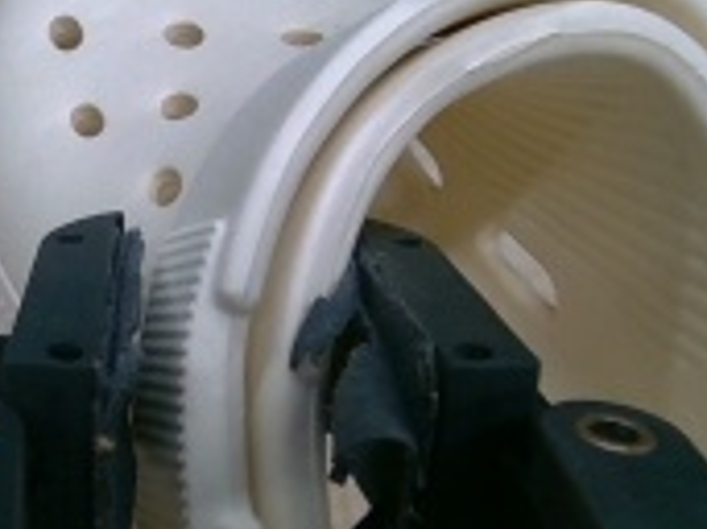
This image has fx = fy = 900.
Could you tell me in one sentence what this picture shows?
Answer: Two dark gripper jaws with worn, peeling pads are on either side of the curved edge of a pale object with round holes and a ridged strip, which looks like a clog.
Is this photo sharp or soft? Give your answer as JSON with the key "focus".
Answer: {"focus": "soft"}
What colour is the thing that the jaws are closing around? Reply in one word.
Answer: White
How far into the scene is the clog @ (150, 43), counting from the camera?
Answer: 6.2 in
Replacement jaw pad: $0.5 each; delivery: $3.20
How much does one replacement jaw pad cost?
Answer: One replacement jaw pad costs $0.5.
